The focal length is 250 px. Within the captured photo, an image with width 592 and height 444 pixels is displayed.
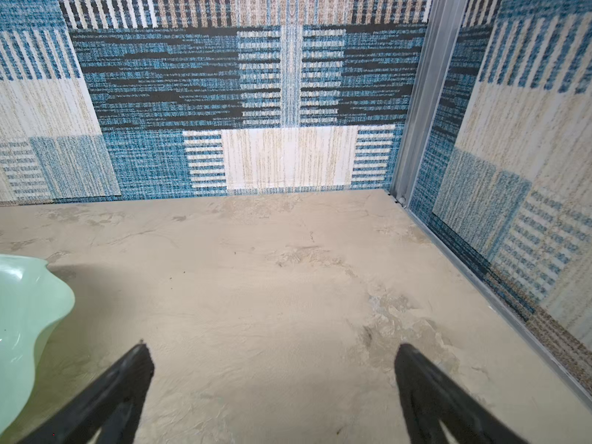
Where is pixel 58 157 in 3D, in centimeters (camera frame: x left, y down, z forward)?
(44.0, -11.2, 42.0)

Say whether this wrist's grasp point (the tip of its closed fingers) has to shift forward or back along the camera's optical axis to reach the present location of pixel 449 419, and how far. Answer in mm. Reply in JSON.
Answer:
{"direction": "back", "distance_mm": 23}

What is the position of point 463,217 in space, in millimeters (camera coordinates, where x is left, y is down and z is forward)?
(-252, -7, 405)

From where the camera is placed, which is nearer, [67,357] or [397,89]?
[67,357]

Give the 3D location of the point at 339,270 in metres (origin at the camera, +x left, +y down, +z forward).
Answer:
(-0.052, 0.056, 0.316)

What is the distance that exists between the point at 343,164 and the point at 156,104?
35.9 centimetres

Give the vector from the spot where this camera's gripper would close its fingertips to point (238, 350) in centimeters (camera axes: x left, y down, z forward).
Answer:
(4.3, 6.0, 12.9)

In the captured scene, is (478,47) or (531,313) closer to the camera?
(531,313)

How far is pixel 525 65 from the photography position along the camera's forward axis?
303mm

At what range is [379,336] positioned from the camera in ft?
0.807

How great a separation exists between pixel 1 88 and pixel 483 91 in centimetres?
72.8

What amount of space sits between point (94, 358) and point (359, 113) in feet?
1.614

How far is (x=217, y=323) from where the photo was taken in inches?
9.60

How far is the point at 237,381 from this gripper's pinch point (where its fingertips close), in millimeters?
137

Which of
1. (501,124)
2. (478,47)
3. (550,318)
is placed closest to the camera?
(550,318)

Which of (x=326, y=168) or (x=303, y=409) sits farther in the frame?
(x=326, y=168)

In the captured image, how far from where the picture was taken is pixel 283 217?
40.9cm

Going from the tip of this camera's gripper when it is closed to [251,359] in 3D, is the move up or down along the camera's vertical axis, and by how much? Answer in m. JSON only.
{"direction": "down", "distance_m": 0.064}

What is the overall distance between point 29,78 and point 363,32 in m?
0.542

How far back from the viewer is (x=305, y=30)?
392 mm

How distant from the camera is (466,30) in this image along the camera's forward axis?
14.77 inches

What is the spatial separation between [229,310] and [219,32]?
38.4 centimetres

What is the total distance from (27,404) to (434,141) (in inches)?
23.15

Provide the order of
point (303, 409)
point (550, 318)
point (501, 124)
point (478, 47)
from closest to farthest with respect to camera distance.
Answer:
point (303, 409)
point (550, 318)
point (501, 124)
point (478, 47)

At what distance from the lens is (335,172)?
0.517 meters

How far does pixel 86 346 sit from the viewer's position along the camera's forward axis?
0.699ft

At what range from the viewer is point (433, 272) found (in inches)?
12.70
